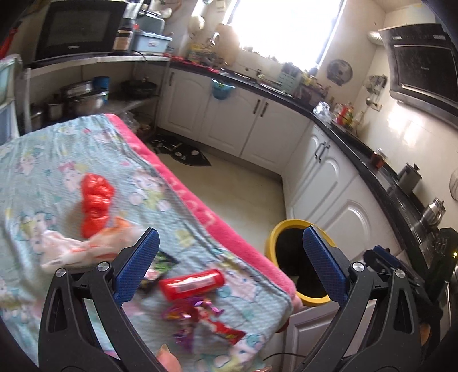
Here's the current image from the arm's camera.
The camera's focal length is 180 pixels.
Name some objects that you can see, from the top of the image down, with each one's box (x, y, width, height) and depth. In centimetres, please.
1. red plastic bag: [81, 173, 34, 66], 23.2 cm
2. yellow trash can: [265, 219, 70, 87], 53.6 cm
3. green black snack packet: [138, 250, 40, 44], 23.0 cm
4. red cylindrical package: [159, 269, 66, 32], 18.9 cm

